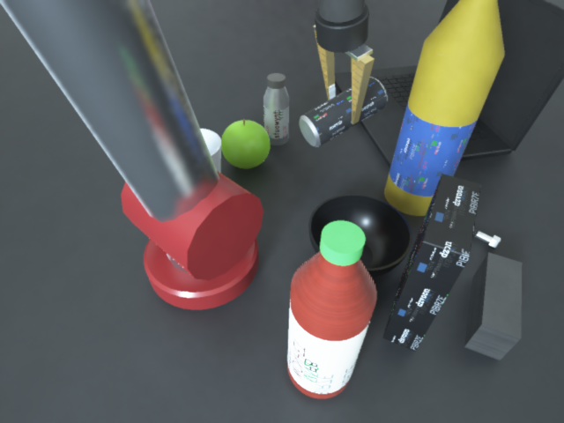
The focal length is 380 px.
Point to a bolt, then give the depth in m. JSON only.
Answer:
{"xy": [487, 239], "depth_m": 0.529}

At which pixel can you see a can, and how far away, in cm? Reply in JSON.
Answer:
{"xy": [340, 114], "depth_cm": 56.2}

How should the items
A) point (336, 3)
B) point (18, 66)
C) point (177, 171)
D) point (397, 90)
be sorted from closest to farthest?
point (177, 171) < point (336, 3) < point (397, 90) < point (18, 66)

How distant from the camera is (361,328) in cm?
30.0

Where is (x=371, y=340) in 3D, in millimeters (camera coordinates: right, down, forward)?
(101, 146, 435)

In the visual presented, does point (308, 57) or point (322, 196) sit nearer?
point (322, 196)

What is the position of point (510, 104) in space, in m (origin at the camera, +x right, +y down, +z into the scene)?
(0.400, -0.188, 0.672)

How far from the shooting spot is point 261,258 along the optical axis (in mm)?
516

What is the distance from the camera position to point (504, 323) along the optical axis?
395 millimetres

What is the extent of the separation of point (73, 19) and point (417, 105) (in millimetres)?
383

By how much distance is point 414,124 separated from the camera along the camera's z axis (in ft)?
1.602

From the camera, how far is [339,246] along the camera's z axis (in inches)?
10.16

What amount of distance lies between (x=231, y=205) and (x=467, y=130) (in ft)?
1.013

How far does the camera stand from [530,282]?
0.493 m

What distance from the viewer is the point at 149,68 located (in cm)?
26.5

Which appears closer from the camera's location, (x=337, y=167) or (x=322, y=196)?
(x=322, y=196)

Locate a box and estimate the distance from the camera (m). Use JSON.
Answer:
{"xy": [434, 260], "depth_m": 0.324}

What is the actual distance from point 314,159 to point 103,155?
1.209ft

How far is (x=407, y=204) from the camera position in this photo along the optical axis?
0.566 m

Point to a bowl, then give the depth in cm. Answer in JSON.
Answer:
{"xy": [375, 226], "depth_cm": 53.2}

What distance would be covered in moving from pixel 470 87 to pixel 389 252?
21.9 centimetres
